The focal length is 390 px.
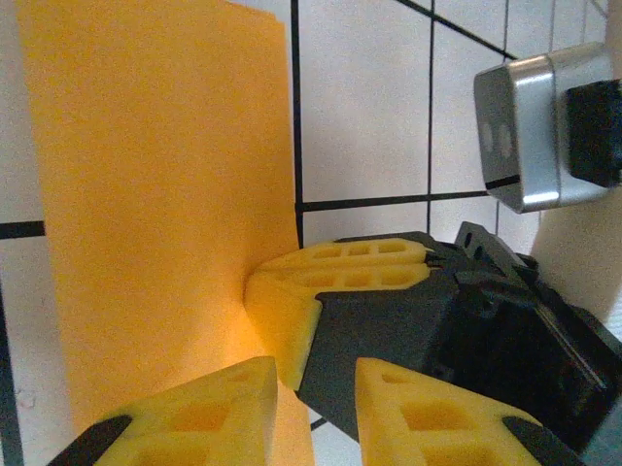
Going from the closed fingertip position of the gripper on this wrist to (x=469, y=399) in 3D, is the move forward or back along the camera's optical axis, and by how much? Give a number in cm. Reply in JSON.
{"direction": "back", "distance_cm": 2.5}

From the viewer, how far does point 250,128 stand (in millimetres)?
138

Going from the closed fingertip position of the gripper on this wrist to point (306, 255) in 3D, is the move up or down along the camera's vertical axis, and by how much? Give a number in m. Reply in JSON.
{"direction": "up", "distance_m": 0.026}

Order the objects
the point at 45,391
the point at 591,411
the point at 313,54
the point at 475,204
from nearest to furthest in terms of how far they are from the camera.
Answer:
the point at 591,411 < the point at 45,391 < the point at 313,54 < the point at 475,204

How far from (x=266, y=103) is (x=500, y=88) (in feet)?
0.26

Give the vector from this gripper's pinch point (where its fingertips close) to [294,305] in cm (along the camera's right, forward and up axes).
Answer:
(-0.6, 2.1, 1.3)

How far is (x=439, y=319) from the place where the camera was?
10.3 cm

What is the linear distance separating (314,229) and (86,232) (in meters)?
0.09

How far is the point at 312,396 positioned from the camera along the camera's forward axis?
0.12m

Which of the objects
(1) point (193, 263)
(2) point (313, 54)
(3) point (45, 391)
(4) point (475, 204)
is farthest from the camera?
(4) point (475, 204)

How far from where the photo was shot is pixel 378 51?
182 mm

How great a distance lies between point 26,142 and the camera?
9.5 centimetres

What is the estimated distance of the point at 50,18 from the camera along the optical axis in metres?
0.10

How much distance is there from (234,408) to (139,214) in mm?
71

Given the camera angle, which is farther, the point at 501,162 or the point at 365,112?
the point at 365,112

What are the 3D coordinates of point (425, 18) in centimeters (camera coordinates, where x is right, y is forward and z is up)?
(6.2, 20.5, 11.7)

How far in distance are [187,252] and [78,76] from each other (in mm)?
58

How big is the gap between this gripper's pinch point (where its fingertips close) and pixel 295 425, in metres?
0.09

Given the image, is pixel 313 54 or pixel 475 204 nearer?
pixel 313 54

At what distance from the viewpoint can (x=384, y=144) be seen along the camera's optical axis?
191 mm

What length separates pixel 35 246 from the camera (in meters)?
0.10

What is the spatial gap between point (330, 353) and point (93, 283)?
0.07 meters

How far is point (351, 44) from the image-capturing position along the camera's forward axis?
0.555 feet

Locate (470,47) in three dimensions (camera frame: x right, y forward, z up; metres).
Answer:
(0.103, 0.242, 0.120)

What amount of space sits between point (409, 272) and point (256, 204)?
60 millimetres

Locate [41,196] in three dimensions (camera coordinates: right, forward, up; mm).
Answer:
(-69, 98, 10)

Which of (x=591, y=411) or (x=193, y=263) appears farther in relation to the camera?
(x=193, y=263)
